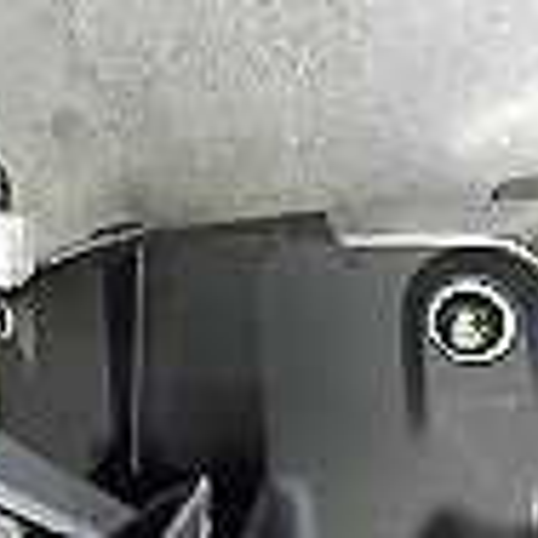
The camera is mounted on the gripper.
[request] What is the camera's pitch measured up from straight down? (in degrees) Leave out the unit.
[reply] 35
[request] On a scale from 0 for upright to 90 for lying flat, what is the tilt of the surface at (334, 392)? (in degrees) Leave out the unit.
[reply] 82
